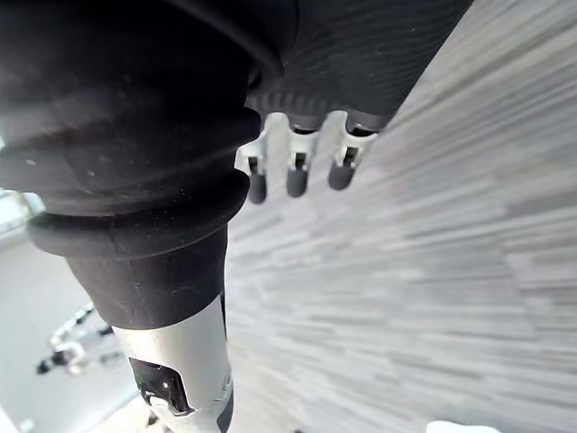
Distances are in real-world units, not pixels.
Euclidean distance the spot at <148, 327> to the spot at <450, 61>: 0.641m.
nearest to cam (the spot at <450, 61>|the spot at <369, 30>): The spot at <369, 30>.
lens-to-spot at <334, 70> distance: 0.078m.
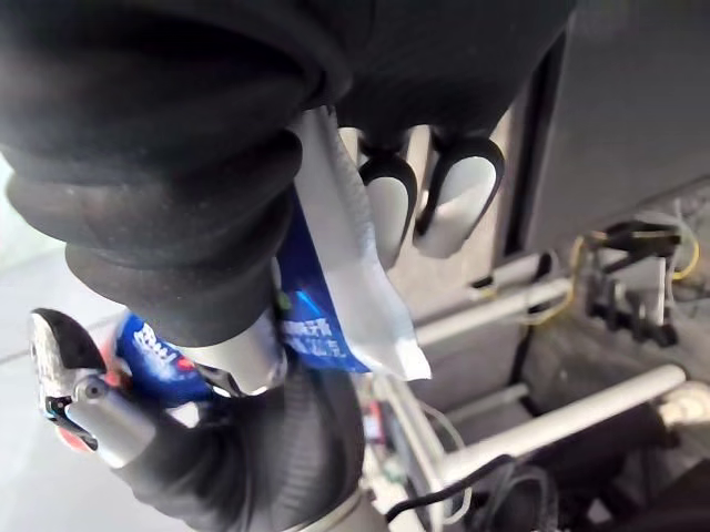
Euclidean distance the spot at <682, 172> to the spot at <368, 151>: 0.397m.
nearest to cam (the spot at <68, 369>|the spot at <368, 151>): The spot at <368, 151>.
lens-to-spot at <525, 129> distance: 0.234m.
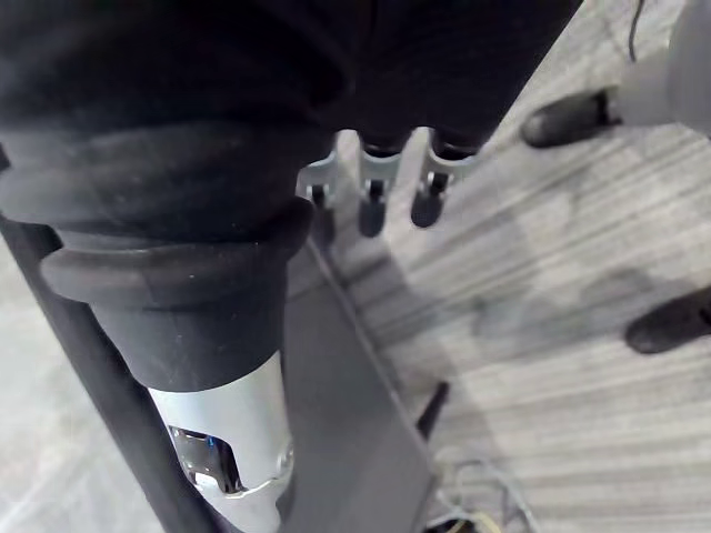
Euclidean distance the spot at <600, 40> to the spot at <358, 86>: 0.602m.
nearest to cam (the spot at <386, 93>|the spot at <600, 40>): The spot at <386, 93>.
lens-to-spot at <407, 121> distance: 0.078m.
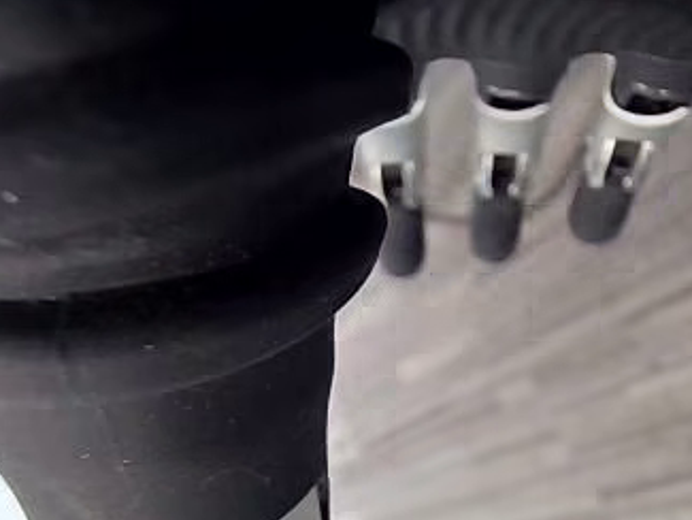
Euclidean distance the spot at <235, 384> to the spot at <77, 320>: 0.042m.
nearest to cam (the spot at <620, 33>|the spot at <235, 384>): The spot at <620, 33>.
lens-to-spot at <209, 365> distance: 0.098m.
